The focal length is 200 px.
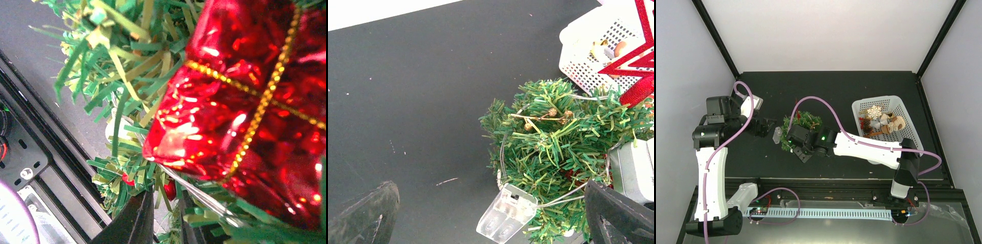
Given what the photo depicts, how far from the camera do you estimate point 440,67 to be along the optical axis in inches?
19.96

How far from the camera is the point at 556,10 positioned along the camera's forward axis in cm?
68.5

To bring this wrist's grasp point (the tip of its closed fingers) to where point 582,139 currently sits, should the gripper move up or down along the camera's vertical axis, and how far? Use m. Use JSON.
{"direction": "up", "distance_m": 0.019}

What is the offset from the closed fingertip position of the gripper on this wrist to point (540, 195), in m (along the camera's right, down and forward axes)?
(0.042, 0.030, 0.079)

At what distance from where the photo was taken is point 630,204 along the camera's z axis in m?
0.068

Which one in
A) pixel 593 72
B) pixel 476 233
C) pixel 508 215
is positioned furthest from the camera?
pixel 593 72

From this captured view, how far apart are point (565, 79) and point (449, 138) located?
1.150 ft

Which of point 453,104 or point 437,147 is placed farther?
point 453,104

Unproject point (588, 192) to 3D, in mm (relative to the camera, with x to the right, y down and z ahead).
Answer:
(44, 31, 90)

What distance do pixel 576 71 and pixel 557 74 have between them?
0.199 feet

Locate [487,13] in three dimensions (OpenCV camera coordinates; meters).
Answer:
(-0.014, -0.346, 0.624)

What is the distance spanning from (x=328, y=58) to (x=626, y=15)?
0.781 m

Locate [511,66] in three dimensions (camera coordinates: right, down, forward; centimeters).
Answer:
(5.4, -15.3, 54.0)

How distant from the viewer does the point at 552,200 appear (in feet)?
0.569

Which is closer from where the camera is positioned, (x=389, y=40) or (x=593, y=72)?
(x=593, y=72)

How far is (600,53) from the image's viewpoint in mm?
580

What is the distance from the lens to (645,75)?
0.123 m

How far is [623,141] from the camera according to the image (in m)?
0.142

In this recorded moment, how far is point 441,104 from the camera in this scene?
0.461 metres

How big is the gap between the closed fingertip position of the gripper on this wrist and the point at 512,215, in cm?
9.1

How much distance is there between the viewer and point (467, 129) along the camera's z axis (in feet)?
1.450

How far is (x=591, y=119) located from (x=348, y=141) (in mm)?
437

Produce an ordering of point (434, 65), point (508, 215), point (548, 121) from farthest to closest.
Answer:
1. point (434, 65)
2. point (548, 121)
3. point (508, 215)

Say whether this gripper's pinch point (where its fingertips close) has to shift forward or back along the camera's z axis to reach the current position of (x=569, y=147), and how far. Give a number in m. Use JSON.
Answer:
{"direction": "forward", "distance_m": 0.066}

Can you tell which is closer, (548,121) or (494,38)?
(548,121)

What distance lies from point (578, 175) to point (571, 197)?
2.4 cm

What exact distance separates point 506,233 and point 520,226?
0.022 meters
